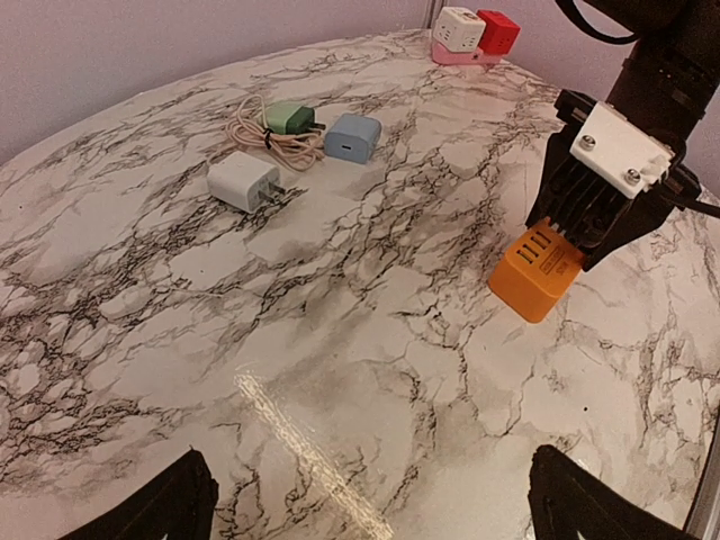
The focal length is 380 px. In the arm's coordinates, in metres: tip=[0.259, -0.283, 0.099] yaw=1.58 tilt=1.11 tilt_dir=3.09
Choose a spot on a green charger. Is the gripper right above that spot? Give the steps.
Green charger: at (288, 118)
Where the gripper would land: (348, 503)
Error right in the picture: about -0.066 m
Error up in the picture: about 0.302 m
Picture right, in the arm's axes = (cos(yaw), sin(yaw)) = (cos(1.58), sin(1.58)) = (-0.009, 1.000)
Picture up, in the arm's axes = (-sin(yaw), cos(yaw)) = (-1.000, -0.009)
Move = error right * picture right + error up * picture up = -0.066 * (-0.009, 1.000) + 0.302 * (-1.000, -0.009) = (-0.301, -0.069) m
Target = tip + move = (0.259, -0.283) + (-0.301, -0.069) = (-0.042, -0.352) m
Length of the move = sqrt((-0.301)^2 + (-0.069)^2) = 0.309 m
Lined up (within 0.02 m)? 0.309 >= 0.02, so no
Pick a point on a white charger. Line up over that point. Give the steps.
White charger: at (241, 180)
Where the gripper would land: (348, 503)
Error right in the picture: about -0.087 m
Error up in the picture: about 0.206 m
Picture right, in the arm's axes = (cos(yaw), sin(yaw)) = (cos(1.58), sin(1.58)) = (-0.009, 1.000)
Picture up, in the arm's axes = (-sin(yaw), cos(yaw)) = (-1.000, -0.009)
Move = error right * picture right + error up * picture up = -0.087 * (-0.009, 1.000) + 0.206 * (-1.000, -0.009) = (-0.205, -0.089) m
Target = tip + move = (0.259, -0.283) + (-0.205, -0.089) = (0.054, -0.372) m
Length of the move = sqrt((-0.205)^2 + (-0.089)^2) = 0.223 m
Lined up before moving (within 0.02 m)? 0.223 >= 0.02, so no
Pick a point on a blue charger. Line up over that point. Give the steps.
Blue charger: at (351, 140)
Where the gripper would land: (348, 503)
Error right in the picture: about -0.006 m
Error up in the picture: about 0.277 m
Picture right, in the arm's axes = (cos(yaw), sin(yaw)) = (cos(1.58), sin(1.58)) = (-0.009, 1.000)
Picture up, in the arm's axes = (-sin(yaw), cos(yaw)) = (-1.000, -0.009)
Move = error right * picture right + error up * picture up = -0.006 * (-0.009, 1.000) + 0.277 * (-1.000, -0.009) = (-0.277, -0.008) m
Target = tip + move = (0.259, -0.283) + (-0.277, -0.008) = (-0.018, -0.291) m
Length of the move = sqrt((-0.277)^2 + (-0.008)^2) = 0.277 m
Lined up before moving (within 0.02 m)? 0.277 >= 0.02, so no
